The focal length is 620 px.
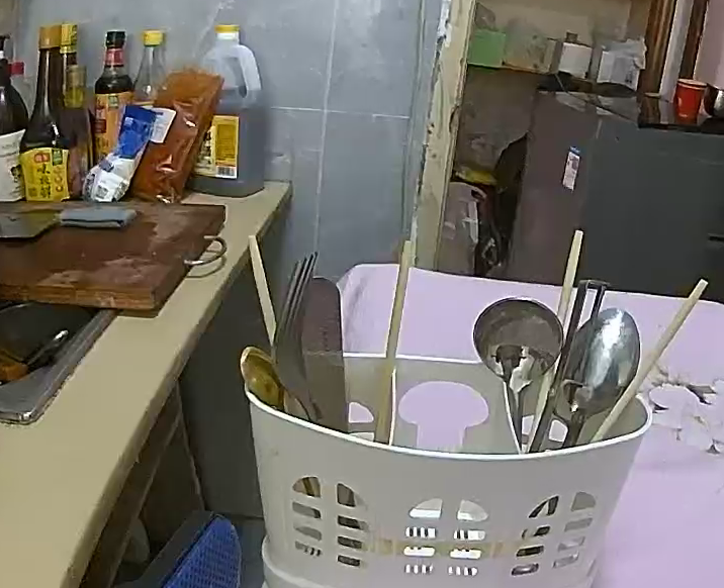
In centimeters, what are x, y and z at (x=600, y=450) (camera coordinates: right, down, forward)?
(10.1, 6.7, 24.8)

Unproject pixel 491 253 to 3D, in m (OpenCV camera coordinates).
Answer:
(0.415, -0.133, 1.977)

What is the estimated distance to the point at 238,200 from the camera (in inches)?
35.32

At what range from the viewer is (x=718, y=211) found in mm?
1332

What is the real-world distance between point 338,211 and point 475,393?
2.356ft

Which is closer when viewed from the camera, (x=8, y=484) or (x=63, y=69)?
(x=8, y=484)

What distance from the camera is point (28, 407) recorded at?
425 mm

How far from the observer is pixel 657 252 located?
1377mm

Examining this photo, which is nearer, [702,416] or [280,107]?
[702,416]

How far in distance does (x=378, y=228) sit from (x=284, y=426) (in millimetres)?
790

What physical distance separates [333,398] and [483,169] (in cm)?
193.0

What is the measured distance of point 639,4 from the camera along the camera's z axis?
198.4 centimetres

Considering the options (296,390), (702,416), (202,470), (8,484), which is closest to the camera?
(296,390)

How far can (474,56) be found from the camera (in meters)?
1.972

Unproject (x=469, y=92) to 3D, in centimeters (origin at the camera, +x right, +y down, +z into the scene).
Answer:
(36.1, -72.5, 212.7)

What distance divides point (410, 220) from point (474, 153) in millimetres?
1219

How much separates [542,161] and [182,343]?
1316 mm

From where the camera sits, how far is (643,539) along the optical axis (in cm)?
35.0

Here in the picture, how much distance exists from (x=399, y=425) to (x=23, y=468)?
10.51 inches

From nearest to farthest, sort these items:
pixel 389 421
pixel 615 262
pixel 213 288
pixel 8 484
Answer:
1. pixel 389 421
2. pixel 8 484
3. pixel 213 288
4. pixel 615 262

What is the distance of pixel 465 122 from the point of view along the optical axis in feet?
7.083

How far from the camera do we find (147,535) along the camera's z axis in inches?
46.43

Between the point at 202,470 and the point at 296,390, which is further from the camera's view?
the point at 202,470
